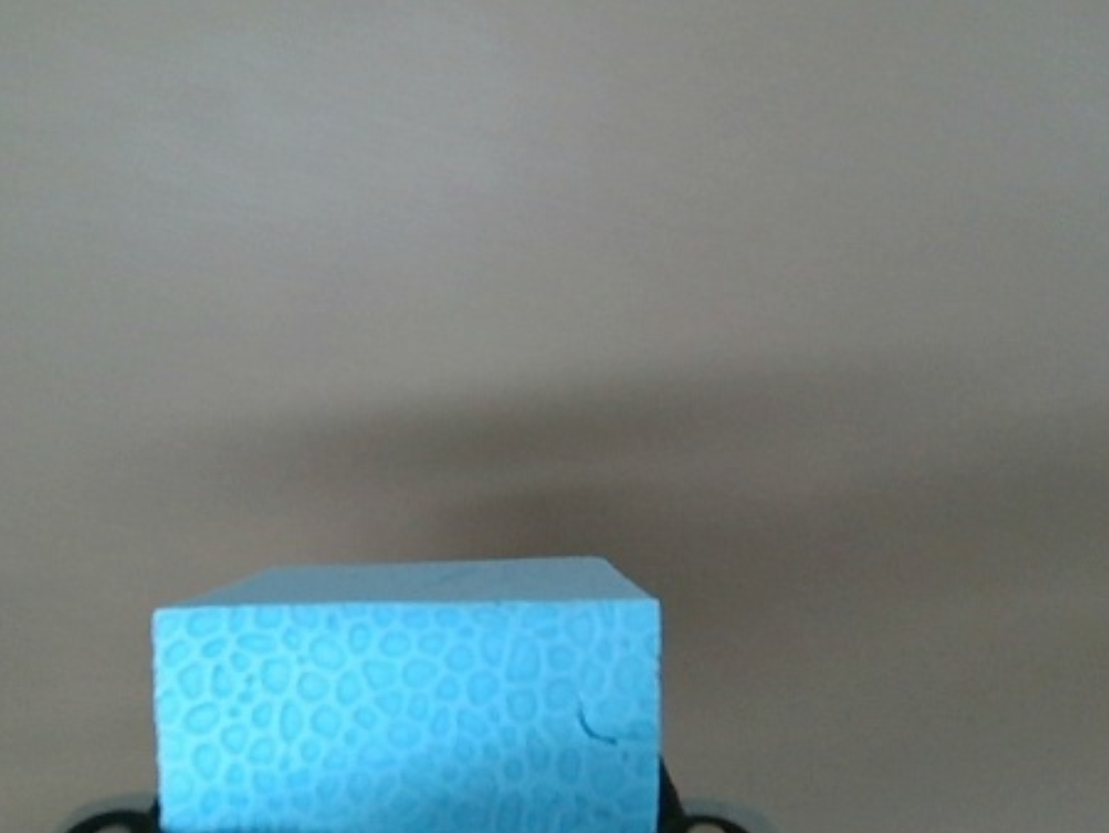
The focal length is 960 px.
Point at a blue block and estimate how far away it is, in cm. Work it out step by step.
Location: (406, 752)
Edge pixels: (159, 761), (658, 761)
Size in the image = 658 - 159 = 499 px
Real size: about 6.0 cm
Depth = focal length * real size / size in the image = 960 * 6.0 / 499 = 11.5 cm
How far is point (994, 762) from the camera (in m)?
0.348
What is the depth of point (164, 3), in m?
0.298
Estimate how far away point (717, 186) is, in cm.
31.6
